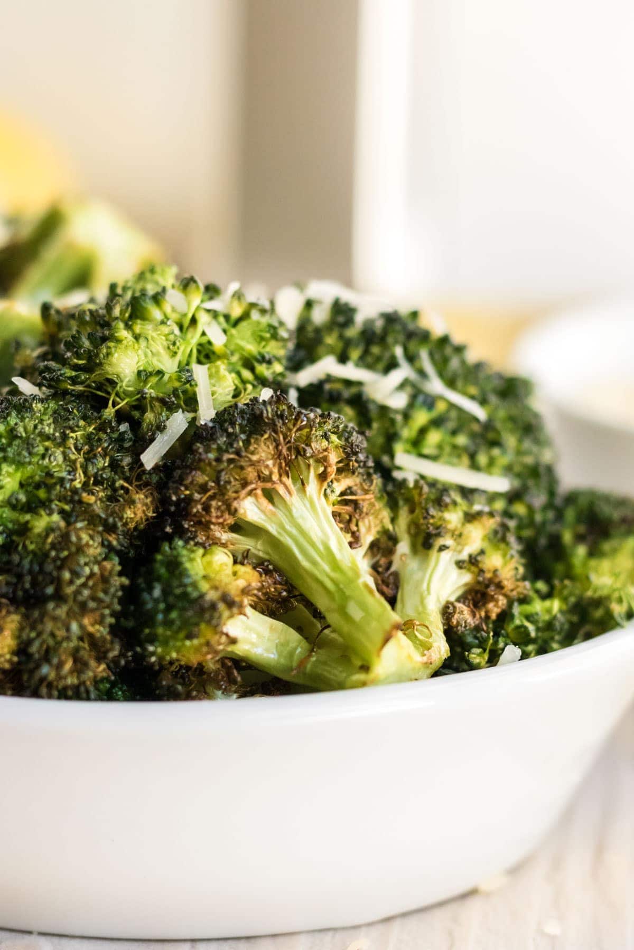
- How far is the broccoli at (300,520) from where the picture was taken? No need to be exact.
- about 274 mm
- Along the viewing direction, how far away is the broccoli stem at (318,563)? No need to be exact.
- about 273 mm
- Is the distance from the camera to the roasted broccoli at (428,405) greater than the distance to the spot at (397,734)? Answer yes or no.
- yes
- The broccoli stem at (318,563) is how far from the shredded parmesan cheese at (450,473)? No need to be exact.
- about 51 mm
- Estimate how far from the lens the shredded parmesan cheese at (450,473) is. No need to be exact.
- about 313 mm
